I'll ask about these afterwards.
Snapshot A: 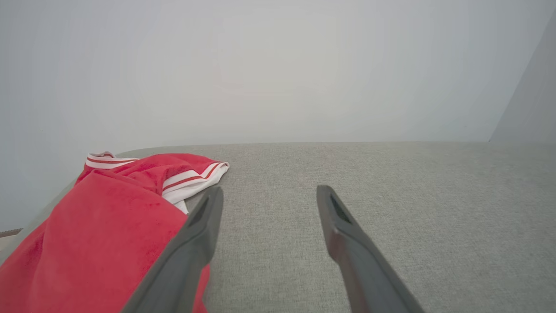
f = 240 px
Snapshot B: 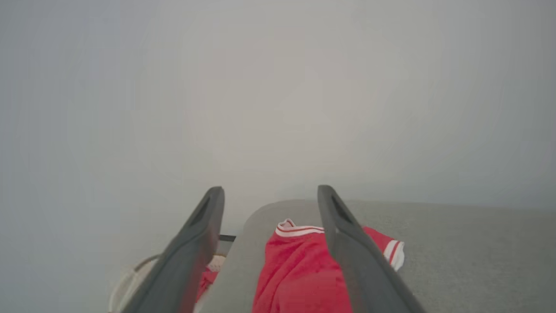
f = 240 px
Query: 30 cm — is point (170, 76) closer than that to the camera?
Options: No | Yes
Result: No
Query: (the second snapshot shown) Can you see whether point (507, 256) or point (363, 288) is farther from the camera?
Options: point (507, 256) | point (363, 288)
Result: point (507, 256)
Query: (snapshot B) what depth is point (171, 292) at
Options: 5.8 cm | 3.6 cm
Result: 5.8 cm
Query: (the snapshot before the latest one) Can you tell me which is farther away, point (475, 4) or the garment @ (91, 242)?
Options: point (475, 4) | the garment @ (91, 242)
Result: point (475, 4)
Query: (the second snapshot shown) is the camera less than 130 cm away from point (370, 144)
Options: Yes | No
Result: Yes
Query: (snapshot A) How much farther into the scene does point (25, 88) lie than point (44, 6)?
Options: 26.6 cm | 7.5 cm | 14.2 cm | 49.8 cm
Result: 7.5 cm
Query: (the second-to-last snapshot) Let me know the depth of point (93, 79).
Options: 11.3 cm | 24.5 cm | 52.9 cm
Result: 52.9 cm
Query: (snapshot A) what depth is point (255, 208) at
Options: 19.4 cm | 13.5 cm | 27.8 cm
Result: 27.8 cm
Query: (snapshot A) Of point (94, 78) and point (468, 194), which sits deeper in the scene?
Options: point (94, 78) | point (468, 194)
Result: point (94, 78)
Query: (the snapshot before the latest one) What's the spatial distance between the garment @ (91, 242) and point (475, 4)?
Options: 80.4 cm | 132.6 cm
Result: 80.4 cm
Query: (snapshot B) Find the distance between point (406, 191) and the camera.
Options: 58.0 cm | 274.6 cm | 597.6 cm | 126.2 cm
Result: 58.0 cm
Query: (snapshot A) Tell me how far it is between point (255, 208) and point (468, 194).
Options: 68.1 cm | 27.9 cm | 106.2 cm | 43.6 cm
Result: 27.9 cm
